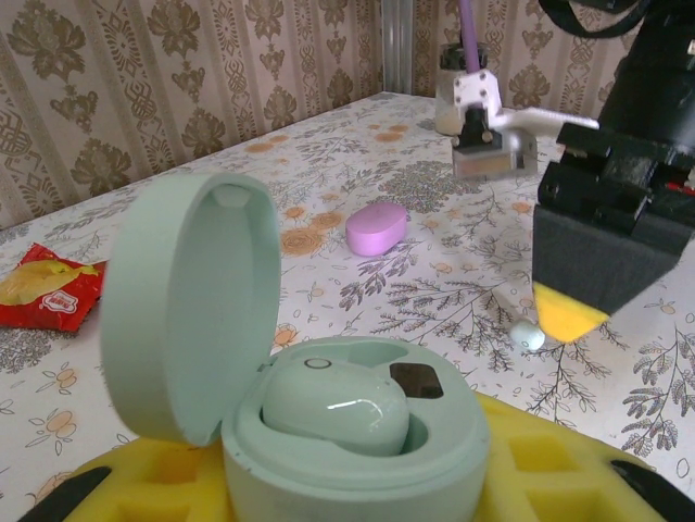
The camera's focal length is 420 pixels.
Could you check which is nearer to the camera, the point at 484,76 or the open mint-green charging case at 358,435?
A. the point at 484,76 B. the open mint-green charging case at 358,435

B. the open mint-green charging case at 358,435

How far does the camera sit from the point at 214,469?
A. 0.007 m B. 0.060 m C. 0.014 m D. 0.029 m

B. 0.060 m

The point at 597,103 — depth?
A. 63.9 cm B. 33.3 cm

A. 63.9 cm

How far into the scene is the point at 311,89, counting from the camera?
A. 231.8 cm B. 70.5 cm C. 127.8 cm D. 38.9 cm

B. 70.5 cm

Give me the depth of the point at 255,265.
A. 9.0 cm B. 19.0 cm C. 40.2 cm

A. 9.0 cm

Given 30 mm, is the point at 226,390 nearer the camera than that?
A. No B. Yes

A. No

